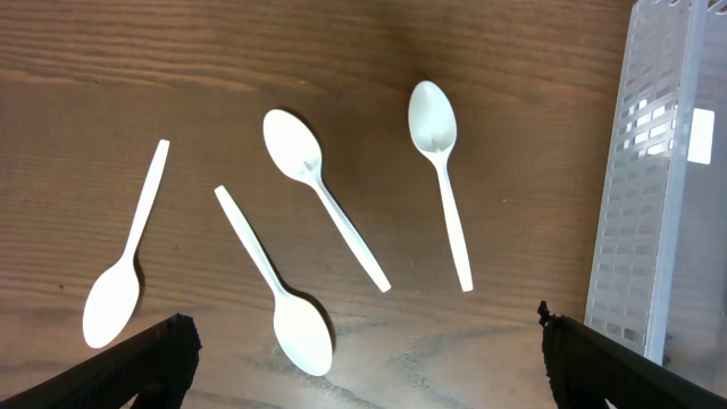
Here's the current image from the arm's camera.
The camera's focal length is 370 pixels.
The white plastic spoon at pixel (433, 124), left or right of the fingertips, and how much (inches)? Roughly is fine. Spell it out.
Answer:
Right two inches.
Would the gripper still be short of the white plastic spoon at pixel (433, 124) after advancing 20 inches in the direction it points? (yes/no)
Answer:
No.
